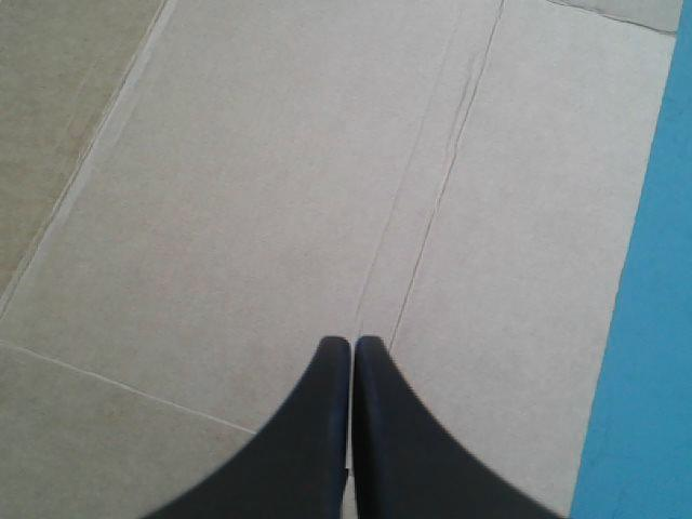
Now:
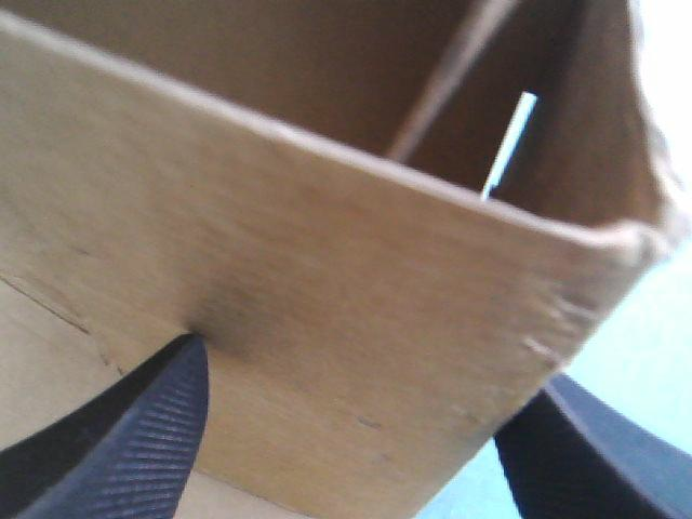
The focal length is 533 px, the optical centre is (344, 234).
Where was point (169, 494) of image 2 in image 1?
on the gripper
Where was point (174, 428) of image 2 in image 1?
on the gripper
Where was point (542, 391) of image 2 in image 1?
on the gripper
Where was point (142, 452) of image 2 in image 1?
on the gripper
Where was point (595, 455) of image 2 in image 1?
on the gripper
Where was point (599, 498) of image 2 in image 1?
on the gripper
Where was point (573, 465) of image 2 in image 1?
on the gripper
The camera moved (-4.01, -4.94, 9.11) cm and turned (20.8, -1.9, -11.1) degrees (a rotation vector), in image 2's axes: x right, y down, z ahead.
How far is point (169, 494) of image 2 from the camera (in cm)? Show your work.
Same point in image 1: it moves with the camera, so can't triangulate
Depth ~ 10.1 cm
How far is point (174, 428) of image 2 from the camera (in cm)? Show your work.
Same point in image 1: it moves with the camera, so can't triangulate
Depth ~ 10.1 cm
